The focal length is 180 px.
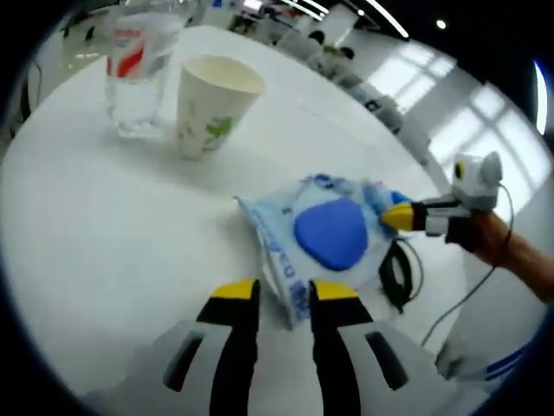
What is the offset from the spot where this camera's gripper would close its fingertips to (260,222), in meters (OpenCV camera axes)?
(-0.015, -0.037, 0.014)

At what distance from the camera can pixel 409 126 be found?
3.748ft

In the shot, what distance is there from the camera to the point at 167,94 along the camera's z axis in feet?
0.560

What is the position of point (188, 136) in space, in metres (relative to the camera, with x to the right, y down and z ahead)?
(-0.075, -0.053, 0.124)

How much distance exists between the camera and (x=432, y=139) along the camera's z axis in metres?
1.959

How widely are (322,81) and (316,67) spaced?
1.754 metres

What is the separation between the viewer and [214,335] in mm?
54

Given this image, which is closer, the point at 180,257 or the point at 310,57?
the point at 180,257

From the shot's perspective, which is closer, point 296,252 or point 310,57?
point 296,252

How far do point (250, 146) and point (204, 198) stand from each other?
8.8cm

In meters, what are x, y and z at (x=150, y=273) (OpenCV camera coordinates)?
(-0.085, 0.044, 0.088)

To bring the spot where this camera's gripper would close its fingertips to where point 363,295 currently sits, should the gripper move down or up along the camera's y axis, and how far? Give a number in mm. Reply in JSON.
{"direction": "down", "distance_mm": 50}

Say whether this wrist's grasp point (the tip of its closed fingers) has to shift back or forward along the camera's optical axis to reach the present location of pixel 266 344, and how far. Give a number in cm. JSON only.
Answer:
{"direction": "back", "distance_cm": 2.2}

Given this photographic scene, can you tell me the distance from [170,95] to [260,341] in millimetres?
276

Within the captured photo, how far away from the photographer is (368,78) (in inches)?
130.95

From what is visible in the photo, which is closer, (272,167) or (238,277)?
(238,277)

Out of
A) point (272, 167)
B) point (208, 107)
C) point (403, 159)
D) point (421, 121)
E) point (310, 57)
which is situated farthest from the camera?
point (421, 121)

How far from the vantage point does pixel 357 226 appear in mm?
201

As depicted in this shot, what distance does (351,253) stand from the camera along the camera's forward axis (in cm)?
17.2

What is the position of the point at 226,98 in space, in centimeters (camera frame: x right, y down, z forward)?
(-3.6, -6.6, 9.8)

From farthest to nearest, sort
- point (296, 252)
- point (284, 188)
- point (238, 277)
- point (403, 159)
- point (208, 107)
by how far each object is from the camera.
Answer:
point (403, 159) > point (284, 188) > point (296, 252) > point (238, 277) > point (208, 107)

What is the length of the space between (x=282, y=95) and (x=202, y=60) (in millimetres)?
261

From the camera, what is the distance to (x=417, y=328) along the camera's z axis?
19.3cm

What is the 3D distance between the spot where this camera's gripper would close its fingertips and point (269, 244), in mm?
23

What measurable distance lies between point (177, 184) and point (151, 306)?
0.095m

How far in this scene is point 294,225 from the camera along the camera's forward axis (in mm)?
160

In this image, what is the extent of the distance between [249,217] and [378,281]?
182 millimetres
